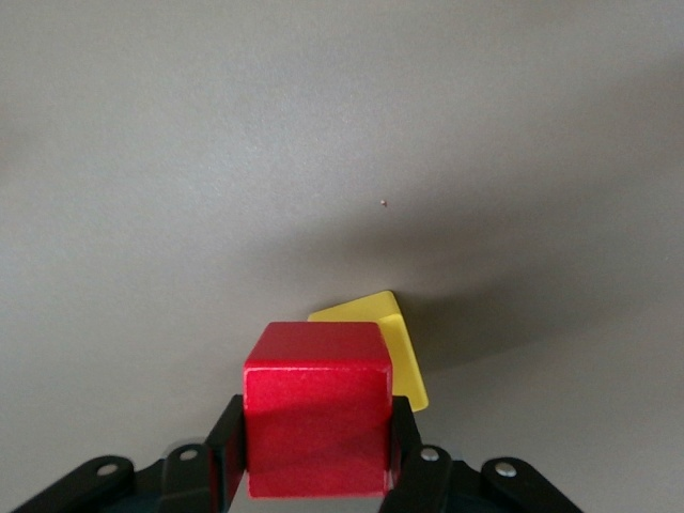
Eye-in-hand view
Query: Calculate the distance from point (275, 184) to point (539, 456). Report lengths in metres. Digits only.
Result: 0.230
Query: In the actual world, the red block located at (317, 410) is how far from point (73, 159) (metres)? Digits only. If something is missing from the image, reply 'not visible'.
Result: 0.194
